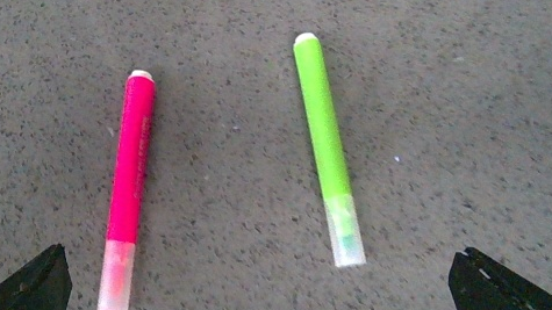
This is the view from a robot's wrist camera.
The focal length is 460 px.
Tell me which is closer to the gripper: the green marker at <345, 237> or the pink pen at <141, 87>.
Looks like the green marker.
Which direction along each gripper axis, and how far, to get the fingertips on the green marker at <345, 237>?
Move the gripper 5.8 cm right, 8.0 cm down and 10.3 cm forward.
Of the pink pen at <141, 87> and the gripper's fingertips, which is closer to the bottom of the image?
The gripper's fingertips are nearer the bottom of the image than the pink pen at <141, 87>.
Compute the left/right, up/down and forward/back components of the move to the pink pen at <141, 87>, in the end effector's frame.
In the end effector's own frame, reaching the pink pen at <141, 87> takes a move of 4.8 cm left, 2.6 cm down and 16.6 cm forward.
